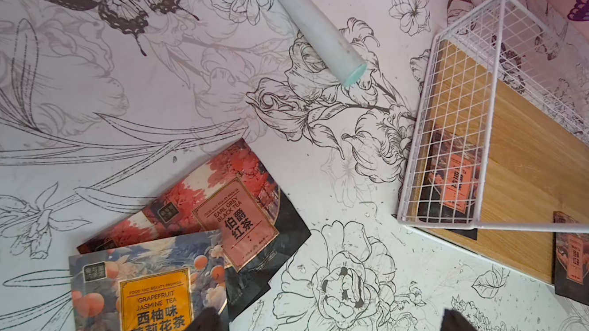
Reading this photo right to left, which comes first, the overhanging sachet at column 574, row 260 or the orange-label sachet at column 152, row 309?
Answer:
the overhanging sachet
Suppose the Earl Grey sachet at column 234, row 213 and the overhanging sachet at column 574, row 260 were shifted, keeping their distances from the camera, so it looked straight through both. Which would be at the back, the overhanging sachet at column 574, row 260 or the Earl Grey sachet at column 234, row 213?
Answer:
the overhanging sachet
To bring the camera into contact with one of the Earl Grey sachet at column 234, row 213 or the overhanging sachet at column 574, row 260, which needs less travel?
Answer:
the Earl Grey sachet
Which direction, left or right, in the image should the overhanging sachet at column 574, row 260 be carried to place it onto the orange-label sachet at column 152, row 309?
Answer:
left
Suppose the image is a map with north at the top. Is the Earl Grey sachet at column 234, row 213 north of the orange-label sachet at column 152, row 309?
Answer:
yes
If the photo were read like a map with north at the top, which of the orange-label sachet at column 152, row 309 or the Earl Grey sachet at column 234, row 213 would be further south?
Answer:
the orange-label sachet
